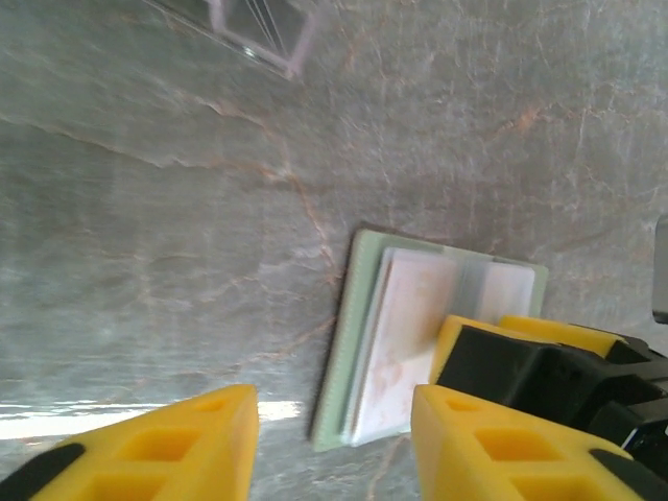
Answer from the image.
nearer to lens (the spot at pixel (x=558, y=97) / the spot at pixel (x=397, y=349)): the spot at pixel (x=397, y=349)
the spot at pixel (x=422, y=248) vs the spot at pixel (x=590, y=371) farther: the spot at pixel (x=422, y=248)
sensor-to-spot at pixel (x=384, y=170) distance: 186 millimeters
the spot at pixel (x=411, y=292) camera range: 200 millimeters
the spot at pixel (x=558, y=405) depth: 146 millimeters
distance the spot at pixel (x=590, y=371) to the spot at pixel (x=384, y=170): 111 millimeters
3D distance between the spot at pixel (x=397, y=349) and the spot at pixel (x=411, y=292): 29 millimeters
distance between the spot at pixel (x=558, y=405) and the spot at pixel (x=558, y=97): 188 millimeters
